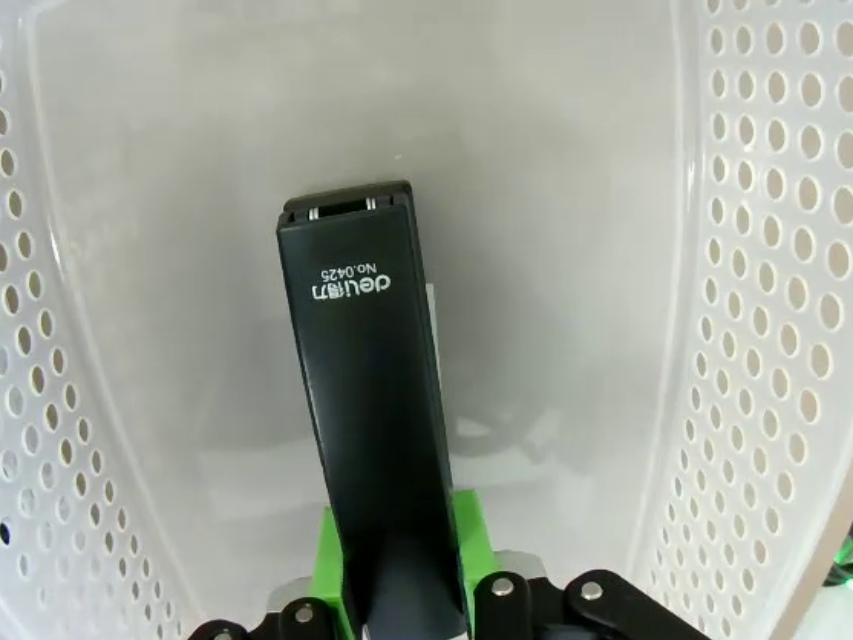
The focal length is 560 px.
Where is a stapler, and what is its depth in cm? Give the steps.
Pixel: (366, 461)
Edges: (315, 428), (441, 407)
Span in pixels = √((441 - 315)² + (428 - 407)²) = 128 px
True span ≈ 2.7 cm
Depth = focal length · true span / span in pixels = 560 · 2.7 / 128 = 11.8 cm
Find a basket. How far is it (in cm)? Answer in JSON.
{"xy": [757, 305], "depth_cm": 12.2}
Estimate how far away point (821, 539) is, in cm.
10.7
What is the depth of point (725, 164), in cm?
12.2
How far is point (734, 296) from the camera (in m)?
0.131
